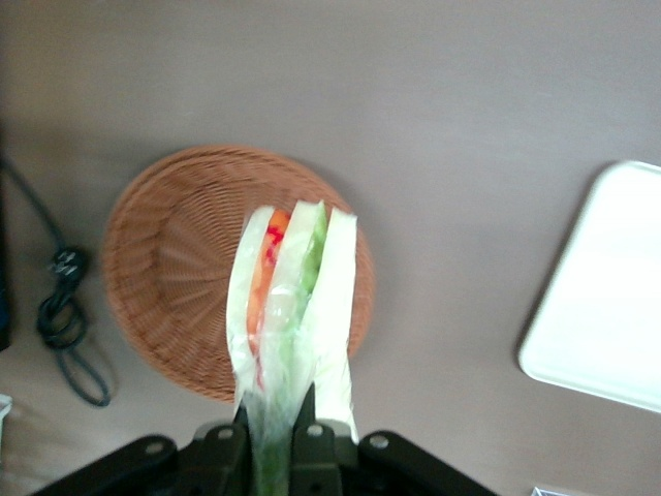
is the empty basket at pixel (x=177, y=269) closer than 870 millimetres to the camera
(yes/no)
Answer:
yes
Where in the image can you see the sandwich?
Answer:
(x=294, y=311)
